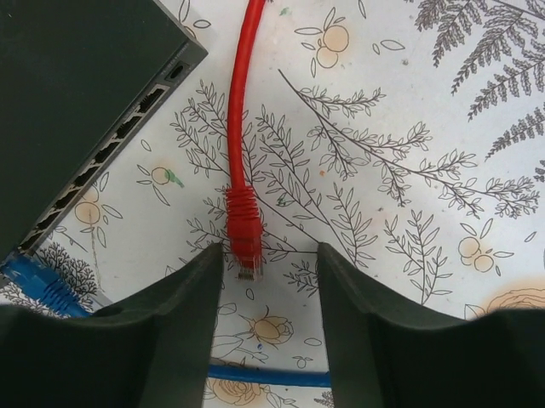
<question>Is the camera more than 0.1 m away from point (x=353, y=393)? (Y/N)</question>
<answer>N</answer>
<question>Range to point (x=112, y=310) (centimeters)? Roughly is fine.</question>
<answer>approximately 7 cm</answer>
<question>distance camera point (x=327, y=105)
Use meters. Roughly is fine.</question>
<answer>approximately 0.14 m</answer>
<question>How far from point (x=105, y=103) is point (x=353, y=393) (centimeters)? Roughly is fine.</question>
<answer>approximately 12 cm</answer>
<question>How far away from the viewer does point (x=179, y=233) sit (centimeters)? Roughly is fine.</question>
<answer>approximately 16 cm</answer>
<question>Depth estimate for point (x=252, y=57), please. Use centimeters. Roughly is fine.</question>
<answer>approximately 13 cm</answer>
